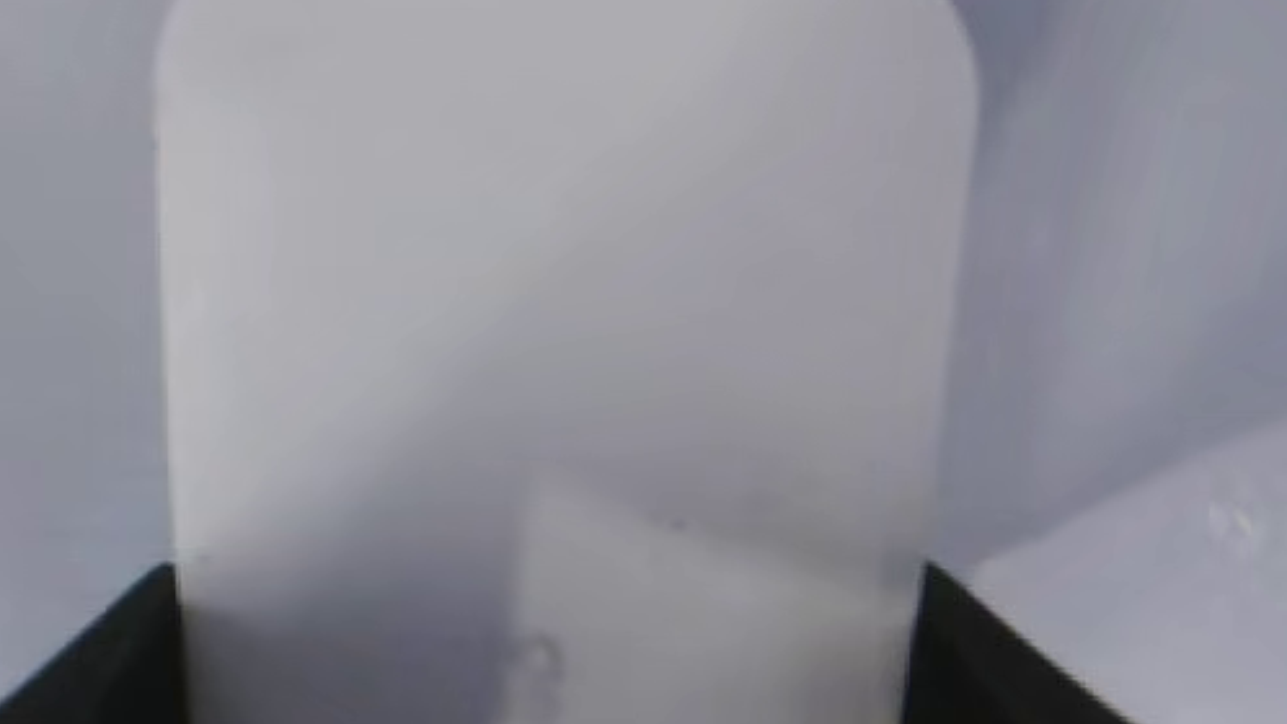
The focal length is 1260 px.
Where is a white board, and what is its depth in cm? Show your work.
Location: (567, 197)
Edge pixels: (174, 466), (934, 466)
Size in pixels = 934 - 174 = 760 px
Actual size ≈ 6.0 cm
Distance = focal length × actual size / size in pixels = 1260 × 6.0 / 760 = 9.9 cm
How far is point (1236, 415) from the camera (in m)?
0.14
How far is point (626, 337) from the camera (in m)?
0.10
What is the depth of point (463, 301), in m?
0.10
